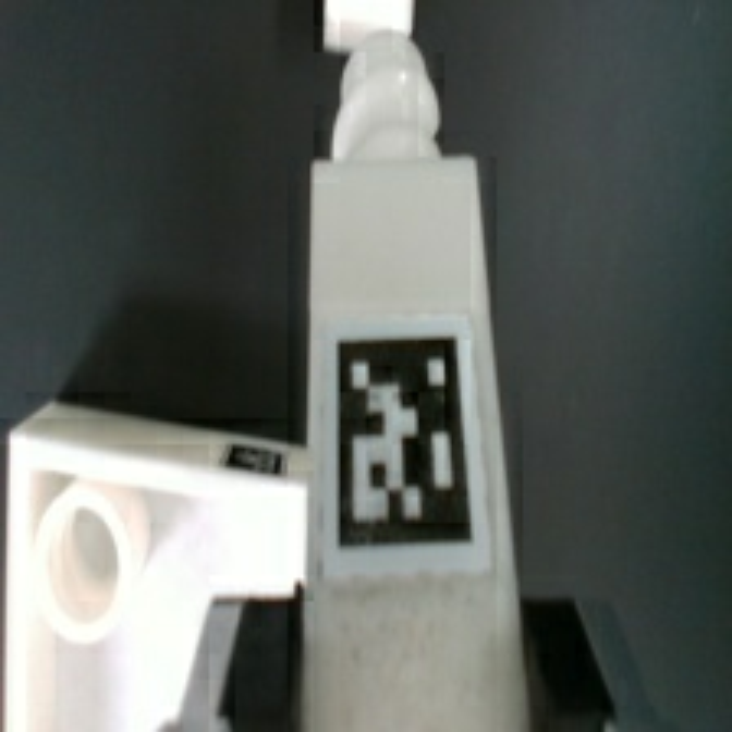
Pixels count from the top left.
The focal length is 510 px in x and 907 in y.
Which one is more in the foreground, the spot at (606, 60) or the spot at (204, 488)?
spot at (204, 488)

How far does the spot at (295, 109) lie from the point of view of this shot? Report lengths in mm.
208

At what distance from the camera does the spot at (4, 40) appear? Report lengths in mm.
195

does the spot at (132, 93) sit further than 400 mm away from the lens
(yes/no)
no

What's the as-the-crow-flies distance from the spot at (295, 109) to the spot at (76, 86)? Report lengths in mm.
83

Can you tell how far the spot at (4, 151) is from the camera? Report lengths in mm.
198

How far is the spot at (4, 40) located from the spot at (606, 60)? Report lengths in mm.
240

From the camera, how far is the spot at (76, 86)? Report lengths in mm.
199

